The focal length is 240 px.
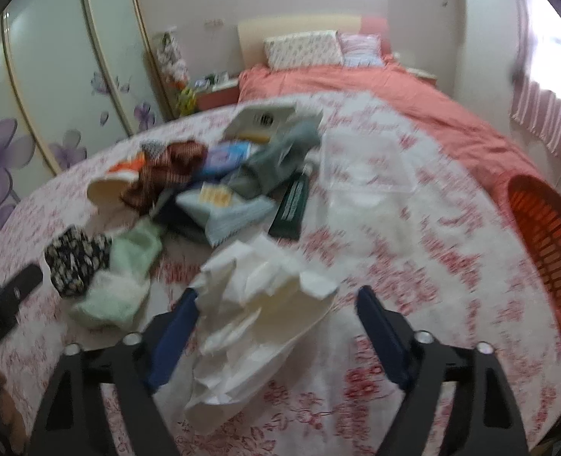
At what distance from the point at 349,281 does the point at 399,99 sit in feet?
4.545

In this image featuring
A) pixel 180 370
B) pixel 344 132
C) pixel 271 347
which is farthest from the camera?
pixel 344 132

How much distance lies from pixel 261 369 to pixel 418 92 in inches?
68.24

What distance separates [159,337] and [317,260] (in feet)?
0.374

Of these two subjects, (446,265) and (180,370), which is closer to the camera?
(180,370)

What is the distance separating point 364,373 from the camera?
105 millimetres

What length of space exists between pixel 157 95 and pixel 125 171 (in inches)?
90.09

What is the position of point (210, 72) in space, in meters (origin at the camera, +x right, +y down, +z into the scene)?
(-0.683, -1.537, 1.877)

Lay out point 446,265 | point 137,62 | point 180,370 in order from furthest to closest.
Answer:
point 137,62 → point 446,265 → point 180,370

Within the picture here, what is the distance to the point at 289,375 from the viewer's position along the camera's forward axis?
111 mm

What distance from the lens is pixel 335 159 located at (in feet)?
0.784

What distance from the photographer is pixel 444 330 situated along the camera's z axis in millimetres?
110

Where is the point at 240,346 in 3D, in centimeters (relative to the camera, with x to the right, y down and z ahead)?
(-1.7, 5.0, 9.0)

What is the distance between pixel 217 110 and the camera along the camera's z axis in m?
0.415

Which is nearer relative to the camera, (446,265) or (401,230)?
(446,265)

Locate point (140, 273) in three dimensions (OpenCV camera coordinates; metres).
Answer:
(-0.108, 0.034, 0.156)

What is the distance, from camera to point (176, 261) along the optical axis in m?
0.174

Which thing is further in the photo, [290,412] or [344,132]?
[344,132]

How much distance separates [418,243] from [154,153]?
1.006 feet

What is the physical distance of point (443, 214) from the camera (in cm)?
17.1

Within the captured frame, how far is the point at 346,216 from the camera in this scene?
0.183 metres

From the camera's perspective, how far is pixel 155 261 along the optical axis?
17.6 cm

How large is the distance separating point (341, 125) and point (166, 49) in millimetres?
2203
